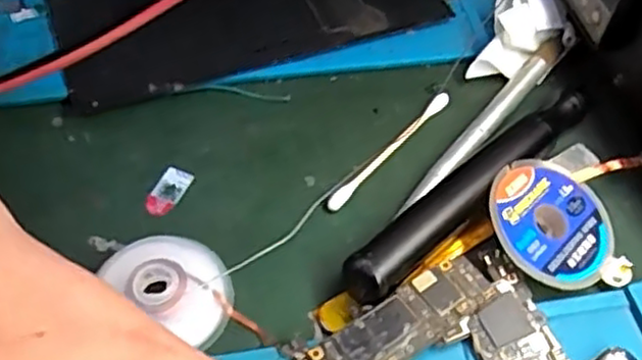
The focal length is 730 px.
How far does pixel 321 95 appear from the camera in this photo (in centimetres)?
28.9

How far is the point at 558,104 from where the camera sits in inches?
10.84

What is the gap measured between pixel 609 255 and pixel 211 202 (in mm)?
136

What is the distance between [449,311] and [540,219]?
49 mm

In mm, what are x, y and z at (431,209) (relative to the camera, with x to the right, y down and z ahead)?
(36, 10, 240)

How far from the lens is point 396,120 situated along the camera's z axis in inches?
11.06

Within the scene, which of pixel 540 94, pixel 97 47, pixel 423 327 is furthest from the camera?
pixel 540 94

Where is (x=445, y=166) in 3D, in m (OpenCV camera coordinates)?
(0.044, -0.005, 0.260)

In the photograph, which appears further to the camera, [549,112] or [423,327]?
[549,112]

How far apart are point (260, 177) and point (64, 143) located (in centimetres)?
7.4

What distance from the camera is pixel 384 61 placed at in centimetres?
29.7

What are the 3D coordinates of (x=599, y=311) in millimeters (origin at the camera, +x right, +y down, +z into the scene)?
(89, 42, 233)

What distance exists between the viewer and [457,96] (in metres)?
0.289

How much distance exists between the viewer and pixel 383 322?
0.220m

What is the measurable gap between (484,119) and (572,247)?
59mm

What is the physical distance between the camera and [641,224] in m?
0.259

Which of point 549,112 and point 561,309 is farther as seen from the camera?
point 549,112

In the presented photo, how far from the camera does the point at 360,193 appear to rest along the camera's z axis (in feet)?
0.858

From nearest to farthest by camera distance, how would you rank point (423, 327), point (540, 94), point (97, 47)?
1. point (423, 327)
2. point (97, 47)
3. point (540, 94)

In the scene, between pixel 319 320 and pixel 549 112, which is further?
pixel 549 112

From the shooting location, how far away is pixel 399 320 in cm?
22.0

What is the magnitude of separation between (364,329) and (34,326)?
97 millimetres

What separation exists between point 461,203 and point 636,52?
0.304ft
